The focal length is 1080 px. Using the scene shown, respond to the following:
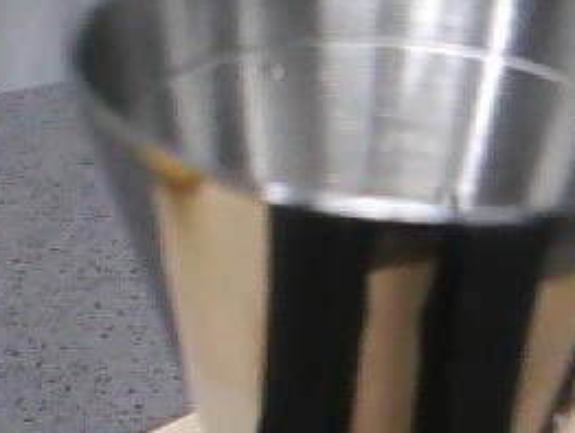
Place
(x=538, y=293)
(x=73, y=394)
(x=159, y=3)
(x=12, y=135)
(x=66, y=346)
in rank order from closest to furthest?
(x=538, y=293) → (x=159, y=3) → (x=73, y=394) → (x=66, y=346) → (x=12, y=135)

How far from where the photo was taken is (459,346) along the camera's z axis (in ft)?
0.213

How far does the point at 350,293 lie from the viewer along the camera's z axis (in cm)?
6.3

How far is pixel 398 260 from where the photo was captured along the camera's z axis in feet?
0.199

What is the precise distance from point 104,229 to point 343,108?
0.367 meters

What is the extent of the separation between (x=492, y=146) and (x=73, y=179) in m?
0.420

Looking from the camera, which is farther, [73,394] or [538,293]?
[73,394]

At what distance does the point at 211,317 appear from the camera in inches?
2.81

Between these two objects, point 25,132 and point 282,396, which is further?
point 25,132

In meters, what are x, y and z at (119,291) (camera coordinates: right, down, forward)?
(-0.064, 0.028, 0.417)

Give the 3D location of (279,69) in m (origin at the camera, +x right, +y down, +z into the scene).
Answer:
(-0.001, -0.014, 0.103)

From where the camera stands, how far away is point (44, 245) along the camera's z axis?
450 millimetres

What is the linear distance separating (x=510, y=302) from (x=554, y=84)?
1.68 inches

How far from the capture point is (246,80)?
10.1cm

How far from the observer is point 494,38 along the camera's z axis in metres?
0.102

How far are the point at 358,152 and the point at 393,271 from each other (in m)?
0.045

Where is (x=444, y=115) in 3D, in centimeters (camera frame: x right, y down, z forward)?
(1.5, -1.0, 10.4)

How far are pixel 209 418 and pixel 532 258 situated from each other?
3.2 cm

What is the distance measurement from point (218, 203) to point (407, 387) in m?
0.017

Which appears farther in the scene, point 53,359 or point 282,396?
point 53,359

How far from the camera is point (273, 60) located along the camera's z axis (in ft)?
0.335

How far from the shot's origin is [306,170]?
0.344 ft

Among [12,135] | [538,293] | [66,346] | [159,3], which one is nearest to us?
[538,293]
